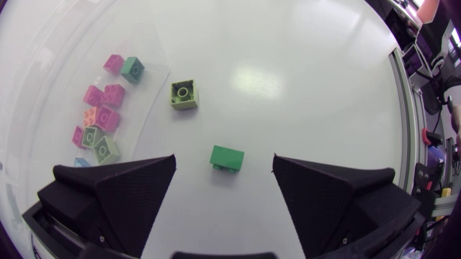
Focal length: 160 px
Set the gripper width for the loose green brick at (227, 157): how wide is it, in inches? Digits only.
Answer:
0.9
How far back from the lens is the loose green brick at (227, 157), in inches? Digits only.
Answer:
6.2
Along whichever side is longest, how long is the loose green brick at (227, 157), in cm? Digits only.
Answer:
3.1
